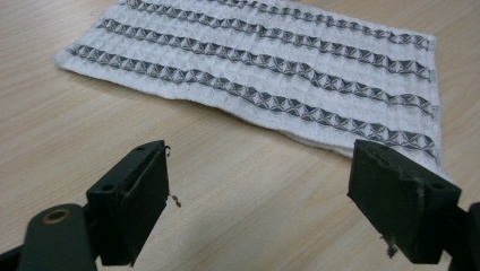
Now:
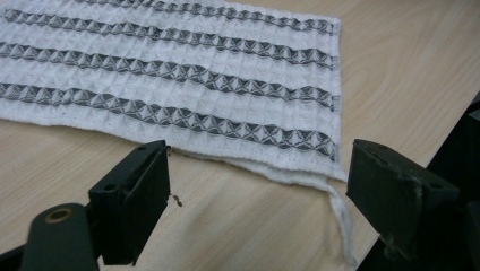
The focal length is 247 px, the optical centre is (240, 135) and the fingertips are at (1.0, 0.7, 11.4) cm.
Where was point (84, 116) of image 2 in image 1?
[207, 94]
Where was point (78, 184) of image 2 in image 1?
[199, 152]
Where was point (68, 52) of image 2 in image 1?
[184, 39]
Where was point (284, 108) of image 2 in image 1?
[387, 111]
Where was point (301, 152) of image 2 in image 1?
[407, 151]
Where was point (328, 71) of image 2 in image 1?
[427, 83]
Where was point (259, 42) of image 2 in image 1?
[359, 49]
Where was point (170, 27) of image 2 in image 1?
[274, 27]
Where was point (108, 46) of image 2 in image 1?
[219, 38]
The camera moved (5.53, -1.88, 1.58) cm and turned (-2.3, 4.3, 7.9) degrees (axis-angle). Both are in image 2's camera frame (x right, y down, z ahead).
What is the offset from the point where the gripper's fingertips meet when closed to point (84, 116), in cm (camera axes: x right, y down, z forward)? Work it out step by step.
In image 1: (207, 94)
Lens distortion: small
Corrected for the turn = (207, 94) rotated by (2.3, -4.3, -7.9) degrees = (181, 89)
Parallax in x = 181 - 84 = 97 px
Pixels from centre = 181 - 240 = -59 px
Depth = (focal length * move right - pixels from centre * move ahead) / parallax = (247 * 5.53 - (-59) * 1.58) / 97 = (1365.91 - (-93.22)) / 97 = 1459.13 / 97 = 15.0 cm
Right of the camera = (x - centre x) * depth / focal length = (84 - 240) * 15.0 / 247 = -9.5 cm
Down from the camera = (y - centre y) * depth / focal length = (116 - 135) * 15.0 / 247 = -1.2 cm
Offset = (right, down, depth) - fingertips = (-9.5, -1.2, 15.0) - (1.0, 0.7, 11.4) = (-10.5, -1.9, 3.6) cm
Would closing now pinch that exact spot? no
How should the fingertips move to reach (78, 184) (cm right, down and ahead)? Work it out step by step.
In image 1: (199, 152)
Lens distortion: small
Corrected for the turn = (199, 152) rotated by (2.3, -4.3, -7.9) degrees = (182, 149)
Parallax in x = 182 - 78 = 104 px
Pixels from centre = 182 - 240 = -58 px
Depth = (focal length * move right - pixels from centre * move ahead) / parallax = (247 * 5.53 - (-58) * 1.58) / 104 = (1365.91 - (-91.64)) / 104 = 1457.55 / 104 = 14.0 cm
Right of the camera = (x - centre x) * depth / focal length = (78 - 240) * 14.0 / 247 = -9.2 cm
Down from the camera = (y - centre y) * depth / focal length = (184 - 135) * 14.0 / 247 = 2.8 cm
Offset = (right, down, depth) - fingertips = (-9.2, 2.8, 14.0) - (1.0, 0.7, 11.4) = (-10.2, 2.1, 2.6) cm
Would closing now pinch that exact spot? no
